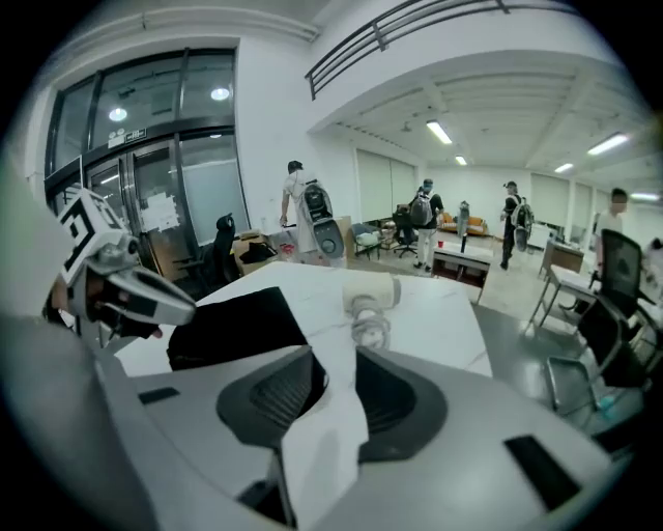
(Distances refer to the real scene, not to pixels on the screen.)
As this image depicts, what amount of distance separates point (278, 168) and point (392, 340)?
277.7cm

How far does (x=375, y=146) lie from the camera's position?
329.9 cm

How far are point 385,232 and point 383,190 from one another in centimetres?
125.0

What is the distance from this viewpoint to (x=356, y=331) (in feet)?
0.715

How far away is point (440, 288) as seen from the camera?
35.6cm

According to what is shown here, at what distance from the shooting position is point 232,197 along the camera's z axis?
7.185ft

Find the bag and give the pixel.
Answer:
(233, 327)

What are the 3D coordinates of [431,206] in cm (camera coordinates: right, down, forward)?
(167.2, -104.5, 230.1)

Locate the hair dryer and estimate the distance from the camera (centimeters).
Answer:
(371, 296), 27.6 centimeters

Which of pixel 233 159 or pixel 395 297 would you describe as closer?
pixel 395 297

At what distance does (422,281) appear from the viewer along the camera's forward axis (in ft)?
1.311

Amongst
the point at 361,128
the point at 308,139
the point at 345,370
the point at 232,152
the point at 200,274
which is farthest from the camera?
the point at 361,128

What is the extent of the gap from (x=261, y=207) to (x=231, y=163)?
954 mm

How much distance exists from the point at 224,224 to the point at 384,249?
3.535 meters

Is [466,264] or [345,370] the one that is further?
[466,264]

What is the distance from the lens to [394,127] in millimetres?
2522

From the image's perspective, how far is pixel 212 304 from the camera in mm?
364

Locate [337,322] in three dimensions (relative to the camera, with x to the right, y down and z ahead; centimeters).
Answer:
(0.9, 10.5, 30.0)

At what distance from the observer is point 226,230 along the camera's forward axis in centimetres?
142.7
